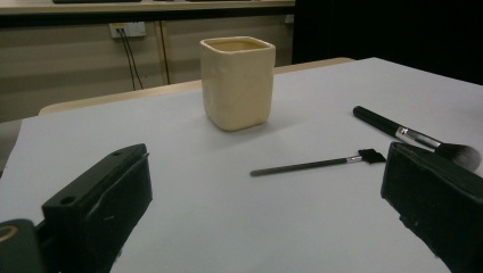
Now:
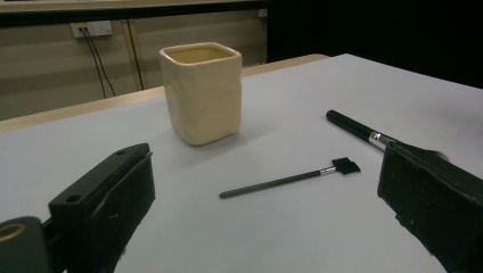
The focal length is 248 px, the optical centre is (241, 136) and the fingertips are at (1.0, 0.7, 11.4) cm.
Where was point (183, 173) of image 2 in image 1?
[215, 154]
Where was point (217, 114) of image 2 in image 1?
[249, 101]
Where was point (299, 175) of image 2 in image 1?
[325, 161]
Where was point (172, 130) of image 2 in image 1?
[205, 116]
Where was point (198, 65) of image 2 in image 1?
[236, 53]
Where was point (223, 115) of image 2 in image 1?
[255, 103]
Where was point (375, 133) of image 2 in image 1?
[402, 128]
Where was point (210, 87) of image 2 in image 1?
[245, 74]
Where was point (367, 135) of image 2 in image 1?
[394, 130]
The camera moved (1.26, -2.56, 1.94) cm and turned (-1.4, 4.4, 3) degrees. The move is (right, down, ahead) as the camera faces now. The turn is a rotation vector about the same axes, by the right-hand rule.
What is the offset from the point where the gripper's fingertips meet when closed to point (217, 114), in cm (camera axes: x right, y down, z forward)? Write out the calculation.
Same point in image 1: (249, 101)
Lens distortion: small
Without the rotation = (249, 101) rotated by (1.4, -4.4, -3) degrees = (228, 95)
Shift in y = 95 - 114 = -19 px
Pixels from centre = 95 - 136 = -41 px
Depth = (focal length * move down - pixels from centre * move ahead) / shift = (248 * (-2.56) - (-41) * 1.94) / (-19) = (-634.88 - (-79.54)) / (-19) = -555.34 / (-19) = 29.2 cm
Right of the camera = (x - centre x) * depth / focal length = (217 - 241) * 29.2 / 248 = -2.8 cm
Down from the camera = (y - centre y) * depth / focal length = (114 - 136) * 29.2 / 248 = -2.6 cm
From the fingertips = (right, down, depth) - fingertips = (-2.8, -2.6, 29.2) - (1.0, 0.7, 11.4) = (-3.8, -3.3, 17.8) cm
If I closed now, would that point be between the fingertips? no
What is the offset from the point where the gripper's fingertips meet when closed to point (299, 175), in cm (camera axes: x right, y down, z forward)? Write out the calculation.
Same point in image 1: (325, 161)
Lens distortion: small
Without the rotation = (325, 161) rotated by (1.4, -4.4, -3) degrees = (305, 151)
Shift in y = 151 - 175 = -24 px
Pixels from centre = 151 - 136 = 15 px
Depth = (focal length * move down - pixels from centre * move ahead) / shift = (248 * (-2.56) - 15 * 1.94) / (-24) = (-634.88 - 29.1) / (-24) = -663.98 / (-24) = 27.7 cm
Right of the camera = (x - centre x) * depth / focal length = (299 - 241) * 27.7 / 248 = 6.5 cm
Down from the camera = (y - centre y) * depth / focal length = (175 - 136) * 27.7 / 248 = 4.4 cm
From the fingertips = (right, down, depth) - fingertips = (6.5, 4.4, 27.7) - (1.0, 0.7, 11.4) = (5.5, 3.7, 16.3) cm
If I closed now, would that point be between the fingertips? no
